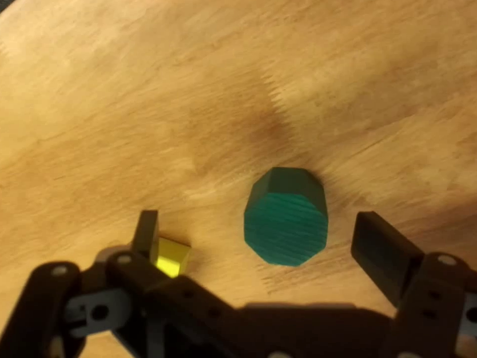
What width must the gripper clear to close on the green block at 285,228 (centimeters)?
around 3.7 cm
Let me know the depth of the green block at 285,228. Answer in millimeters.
around 166 mm
